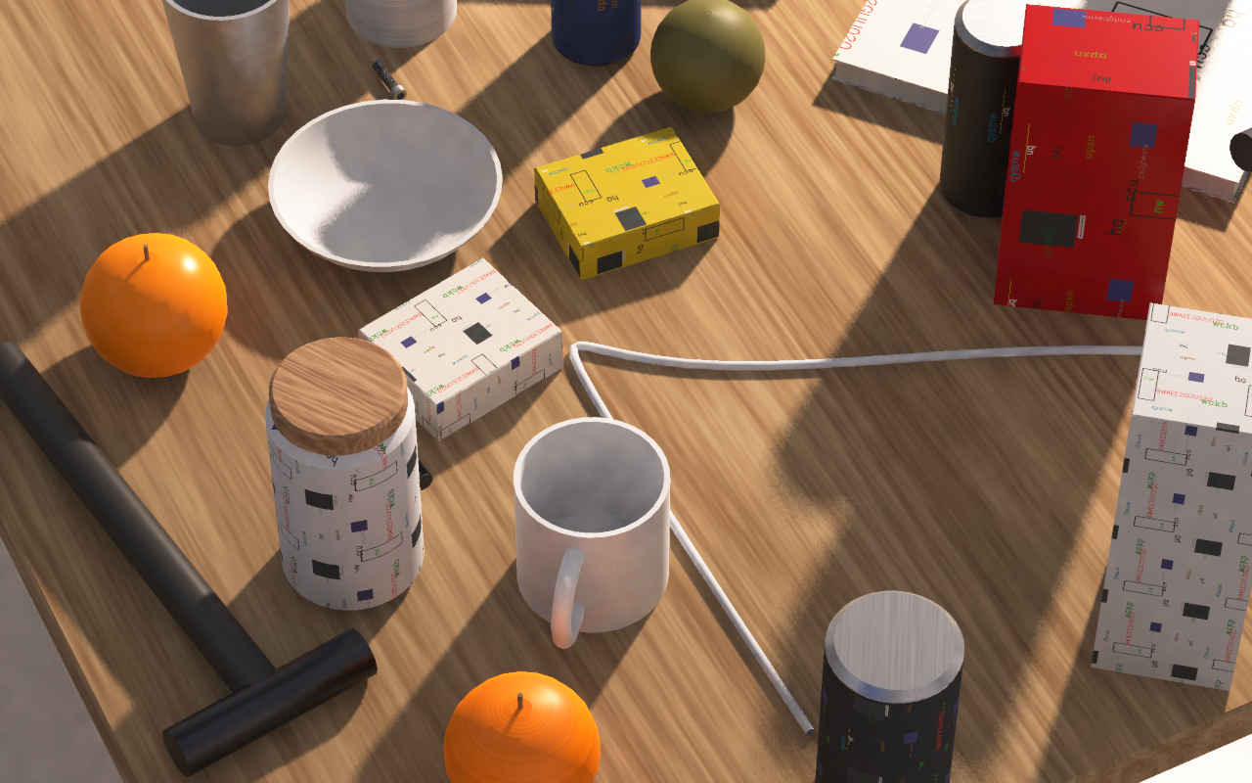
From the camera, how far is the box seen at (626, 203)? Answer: About 204 centimeters
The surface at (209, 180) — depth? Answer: About 209 centimeters
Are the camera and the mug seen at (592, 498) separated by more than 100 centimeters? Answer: Yes
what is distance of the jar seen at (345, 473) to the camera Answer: About 180 centimeters
